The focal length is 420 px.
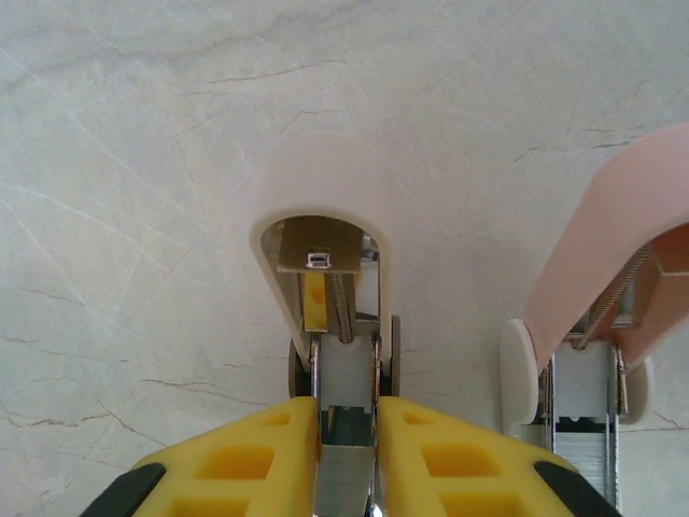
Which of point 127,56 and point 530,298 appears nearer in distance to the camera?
point 530,298

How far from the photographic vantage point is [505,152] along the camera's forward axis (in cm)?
12.4

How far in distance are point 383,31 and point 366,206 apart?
0.318ft

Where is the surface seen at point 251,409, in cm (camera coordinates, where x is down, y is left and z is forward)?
(4.6, 2.7, 12.9)

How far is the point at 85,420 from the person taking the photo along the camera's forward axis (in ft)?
0.443

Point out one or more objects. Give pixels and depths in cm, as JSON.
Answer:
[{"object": "stapler", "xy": [323, 178], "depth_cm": 5.9}]

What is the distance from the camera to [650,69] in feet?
0.394

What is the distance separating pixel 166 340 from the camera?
0.437ft

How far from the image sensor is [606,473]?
10.0cm

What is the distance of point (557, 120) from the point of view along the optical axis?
0.123 meters

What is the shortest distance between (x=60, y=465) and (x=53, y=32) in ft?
0.475

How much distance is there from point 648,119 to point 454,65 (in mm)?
57

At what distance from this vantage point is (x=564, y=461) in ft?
0.207

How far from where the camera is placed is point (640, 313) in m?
0.084

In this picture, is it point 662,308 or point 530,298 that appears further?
point 530,298

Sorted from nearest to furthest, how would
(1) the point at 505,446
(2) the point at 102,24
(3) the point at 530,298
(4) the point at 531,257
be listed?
(1) the point at 505,446
(3) the point at 530,298
(4) the point at 531,257
(2) the point at 102,24

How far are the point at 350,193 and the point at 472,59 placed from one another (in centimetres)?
9.4

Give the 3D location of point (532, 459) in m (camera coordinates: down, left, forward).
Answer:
(0.030, -0.029, 0.063)
